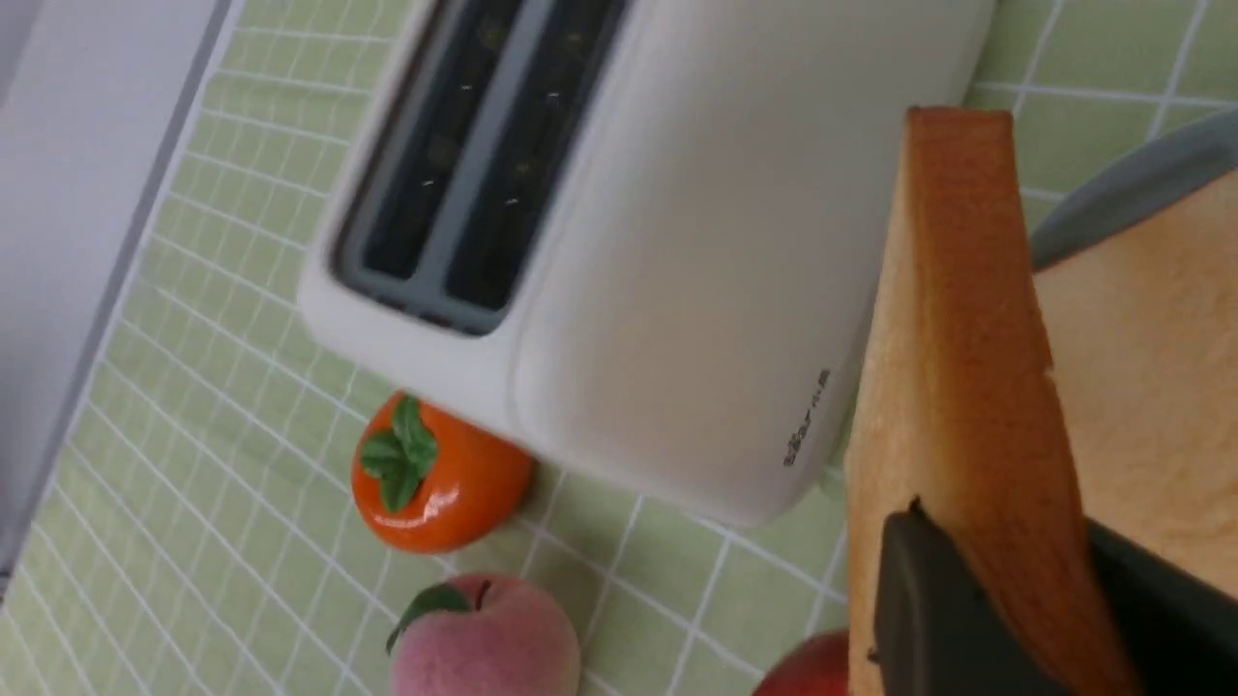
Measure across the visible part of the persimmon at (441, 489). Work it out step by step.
Physical span: about 8.0 cm
Endpoints: (357, 449), (504, 519)
Span in the image = sqrt((504 - 357)^2 + (519 - 449)^2) = 163 px
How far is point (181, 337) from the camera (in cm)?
72.3
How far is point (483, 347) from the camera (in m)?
0.222
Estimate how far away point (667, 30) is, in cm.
21.5
